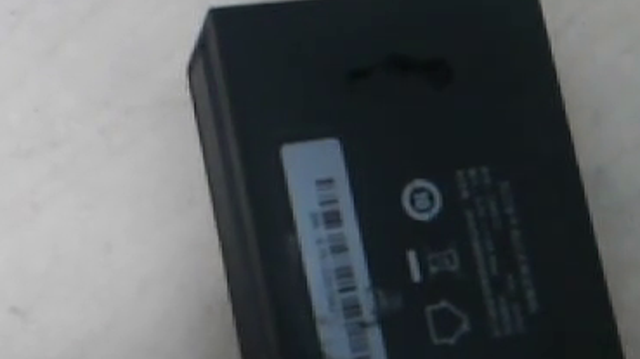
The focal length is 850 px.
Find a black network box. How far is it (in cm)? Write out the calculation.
Pixel: (431, 347)
Edge pixels: (233, 306), (589, 221)
Size in pixels = sqrt((589 - 233)^2 + (306 - 221)^2) = 366 px
True size ≈ 5.4 cm
Distance = focal length * true size / size in pixels = 850 * 5.4 / 366 = 12.5 cm
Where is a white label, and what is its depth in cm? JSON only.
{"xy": [342, 295], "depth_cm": 11.8}
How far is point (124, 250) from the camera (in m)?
0.138
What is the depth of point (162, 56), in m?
0.143
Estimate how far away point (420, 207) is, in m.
0.121
